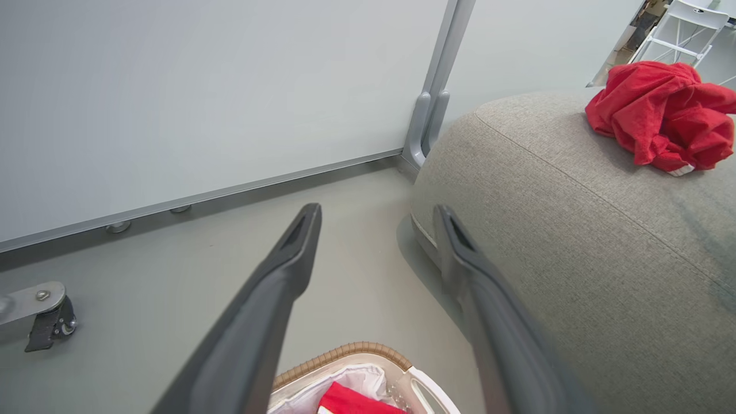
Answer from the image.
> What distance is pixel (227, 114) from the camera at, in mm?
about 455 mm
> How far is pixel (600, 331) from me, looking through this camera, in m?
about 0.294 m
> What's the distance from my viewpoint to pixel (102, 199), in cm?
about 42.4 cm
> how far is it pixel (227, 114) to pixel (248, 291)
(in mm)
about 462 mm
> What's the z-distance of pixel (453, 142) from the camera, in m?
about 0.425 m
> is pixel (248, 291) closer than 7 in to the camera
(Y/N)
Y
